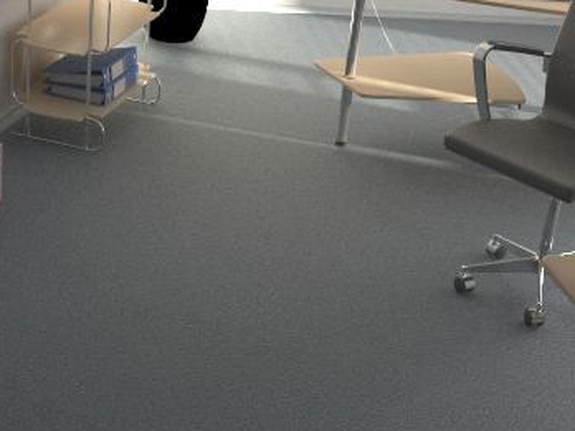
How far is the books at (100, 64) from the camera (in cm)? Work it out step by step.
Opposite edges: (44, 76), (136, 63)
Physical size ≈ 35.8 cm
Size in the image = √((136 − 44)² + (76 − 63)²) = 93 px
Focal length ≈ 1470 px
Depth = focal length × physical size / size in the image = 1470 × 35.8 / 93 = 565.9 cm
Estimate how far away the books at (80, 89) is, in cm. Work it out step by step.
Opposite edges: (42, 89), (136, 83)
Physical size ≈ 36.1 cm
Size in the image = √((136 − 42)² + (89 − 83)²) = 94 px
Depth = focal length × physical size / size in the image = 1470 × 36.1 / 94 = 564.5 cm
